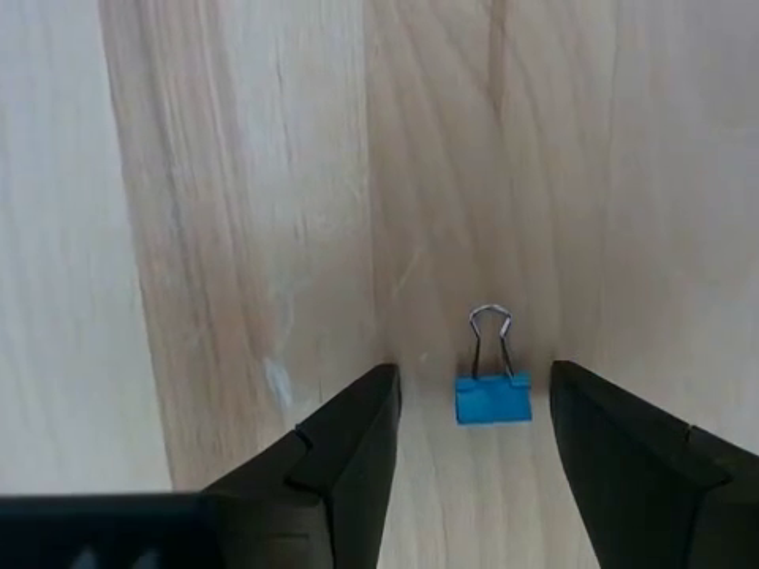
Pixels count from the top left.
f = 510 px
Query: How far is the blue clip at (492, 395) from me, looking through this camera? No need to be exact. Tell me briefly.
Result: 102 mm from the camera.
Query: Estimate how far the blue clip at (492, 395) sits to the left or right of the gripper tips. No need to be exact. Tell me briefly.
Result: 4 mm right or so.
